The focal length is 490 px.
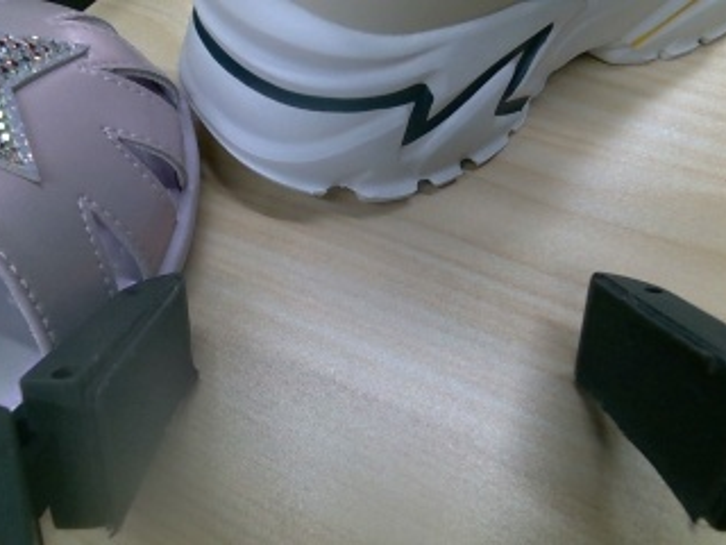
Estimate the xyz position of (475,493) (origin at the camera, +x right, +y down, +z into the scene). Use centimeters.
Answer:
(2.1, 4.1, 9.2)

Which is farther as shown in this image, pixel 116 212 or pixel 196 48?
pixel 196 48

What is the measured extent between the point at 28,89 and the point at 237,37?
3.8cm

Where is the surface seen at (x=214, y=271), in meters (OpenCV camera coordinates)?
(-0.034, 0.000, 0.112)

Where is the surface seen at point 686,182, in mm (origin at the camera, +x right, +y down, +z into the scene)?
(81, -22, 126)

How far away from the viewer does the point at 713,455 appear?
0.07 meters

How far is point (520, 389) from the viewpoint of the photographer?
3.99 inches

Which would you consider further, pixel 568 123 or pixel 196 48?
pixel 568 123

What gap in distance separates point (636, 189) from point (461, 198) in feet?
0.14

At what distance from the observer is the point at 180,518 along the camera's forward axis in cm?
8.8

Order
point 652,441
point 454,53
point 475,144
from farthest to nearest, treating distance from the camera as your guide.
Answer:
point 475,144 > point 454,53 > point 652,441

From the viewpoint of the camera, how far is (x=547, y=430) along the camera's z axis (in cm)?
9.8

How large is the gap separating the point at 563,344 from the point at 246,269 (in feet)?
0.23

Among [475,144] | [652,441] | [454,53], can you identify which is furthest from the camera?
[475,144]

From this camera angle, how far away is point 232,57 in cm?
9.8

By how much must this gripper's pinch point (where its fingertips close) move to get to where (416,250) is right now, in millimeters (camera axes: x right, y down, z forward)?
(9, -11, 3)

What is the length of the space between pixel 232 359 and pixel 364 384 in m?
0.03

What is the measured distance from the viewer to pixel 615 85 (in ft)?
0.47

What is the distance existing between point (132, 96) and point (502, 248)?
0.09 meters

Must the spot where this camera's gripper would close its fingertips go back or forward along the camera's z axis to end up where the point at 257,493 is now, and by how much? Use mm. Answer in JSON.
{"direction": "back", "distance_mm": 22}

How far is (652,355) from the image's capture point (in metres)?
0.07

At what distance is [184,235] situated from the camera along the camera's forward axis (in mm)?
103

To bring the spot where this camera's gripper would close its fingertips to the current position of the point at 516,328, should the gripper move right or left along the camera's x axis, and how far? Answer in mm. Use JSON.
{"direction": "right", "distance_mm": 29}

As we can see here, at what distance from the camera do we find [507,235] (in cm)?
11.8

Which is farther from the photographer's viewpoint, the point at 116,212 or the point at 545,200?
the point at 545,200

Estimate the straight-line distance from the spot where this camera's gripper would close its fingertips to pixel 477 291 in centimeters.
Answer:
2.2

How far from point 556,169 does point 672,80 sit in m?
0.05
